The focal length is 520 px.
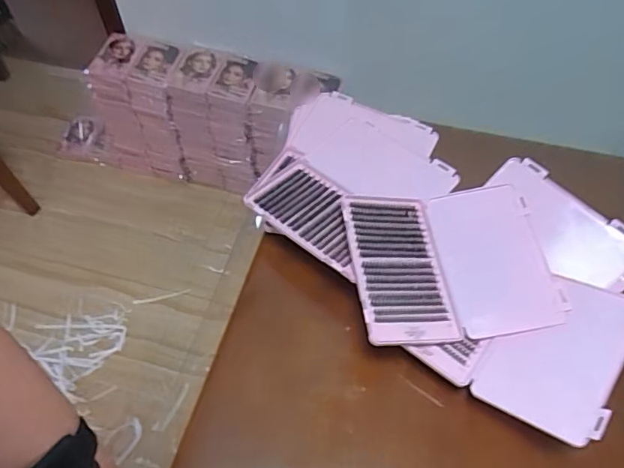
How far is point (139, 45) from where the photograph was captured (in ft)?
5.28

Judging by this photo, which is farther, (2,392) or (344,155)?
(344,155)

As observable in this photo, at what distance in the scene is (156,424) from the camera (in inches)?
52.40

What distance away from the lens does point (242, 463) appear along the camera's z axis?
50.8cm

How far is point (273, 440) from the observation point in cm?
52.6

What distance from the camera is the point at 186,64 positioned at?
1.52 m

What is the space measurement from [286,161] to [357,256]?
0.20 meters

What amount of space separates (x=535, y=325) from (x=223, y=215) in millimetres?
1283

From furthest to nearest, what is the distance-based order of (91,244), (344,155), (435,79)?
(91,244) > (435,79) > (344,155)

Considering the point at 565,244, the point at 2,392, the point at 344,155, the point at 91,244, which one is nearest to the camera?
the point at 2,392

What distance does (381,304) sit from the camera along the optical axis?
21.29 inches

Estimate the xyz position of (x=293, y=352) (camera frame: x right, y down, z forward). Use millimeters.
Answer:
(-21, 135, 585)

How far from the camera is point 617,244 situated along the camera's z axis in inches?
22.63

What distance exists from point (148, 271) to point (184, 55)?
0.67 meters

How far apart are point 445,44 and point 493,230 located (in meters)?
0.82

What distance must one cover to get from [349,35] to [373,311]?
0.96m

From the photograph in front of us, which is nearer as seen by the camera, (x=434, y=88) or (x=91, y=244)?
(x=434, y=88)

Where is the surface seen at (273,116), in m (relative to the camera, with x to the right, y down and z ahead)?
(-0.106, -0.323, 1.418)

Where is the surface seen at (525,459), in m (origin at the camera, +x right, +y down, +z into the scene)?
(0.211, 0.223, 0.510)

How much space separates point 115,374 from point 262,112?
2.690 feet

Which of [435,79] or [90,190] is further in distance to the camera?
[90,190]

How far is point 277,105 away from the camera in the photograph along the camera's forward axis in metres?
1.39

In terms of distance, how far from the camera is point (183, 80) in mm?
1444
